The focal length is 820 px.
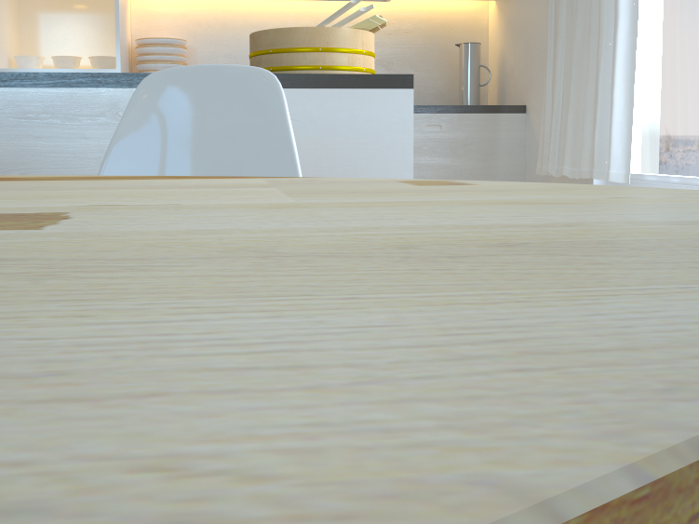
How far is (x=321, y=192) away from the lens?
1.98ft

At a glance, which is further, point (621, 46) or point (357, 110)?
point (621, 46)

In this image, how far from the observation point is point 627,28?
9.93ft

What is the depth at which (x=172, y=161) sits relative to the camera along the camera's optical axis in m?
1.40

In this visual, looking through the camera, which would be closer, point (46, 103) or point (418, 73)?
point (46, 103)

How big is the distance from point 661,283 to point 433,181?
22.4 inches

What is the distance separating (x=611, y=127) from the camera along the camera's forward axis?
307 centimetres

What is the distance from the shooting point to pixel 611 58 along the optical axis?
123 inches

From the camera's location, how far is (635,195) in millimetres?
550

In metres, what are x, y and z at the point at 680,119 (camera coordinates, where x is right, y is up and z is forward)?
(1.19, 0.51, 2.97)

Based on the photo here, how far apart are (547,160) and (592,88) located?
569 mm

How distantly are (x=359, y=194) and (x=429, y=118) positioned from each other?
3.60 metres

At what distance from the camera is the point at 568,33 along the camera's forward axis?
136 inches

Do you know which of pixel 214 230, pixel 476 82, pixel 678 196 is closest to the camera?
pixel 214 230

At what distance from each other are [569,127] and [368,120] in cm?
140

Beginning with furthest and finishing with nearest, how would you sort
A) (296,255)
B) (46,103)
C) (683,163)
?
1. (683,163)
2. (46,103)
3. (296,255)

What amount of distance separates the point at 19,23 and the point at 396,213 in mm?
4388

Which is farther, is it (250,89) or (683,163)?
(683,163)

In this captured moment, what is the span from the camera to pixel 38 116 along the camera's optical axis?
2085 millimetres

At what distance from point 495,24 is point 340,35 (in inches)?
99.2

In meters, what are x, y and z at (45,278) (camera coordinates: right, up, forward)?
(-0.08, 0.00, 0.22)

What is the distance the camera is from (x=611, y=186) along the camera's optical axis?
2.18 ft

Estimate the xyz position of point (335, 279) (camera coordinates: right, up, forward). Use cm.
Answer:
(0, 0, 22)
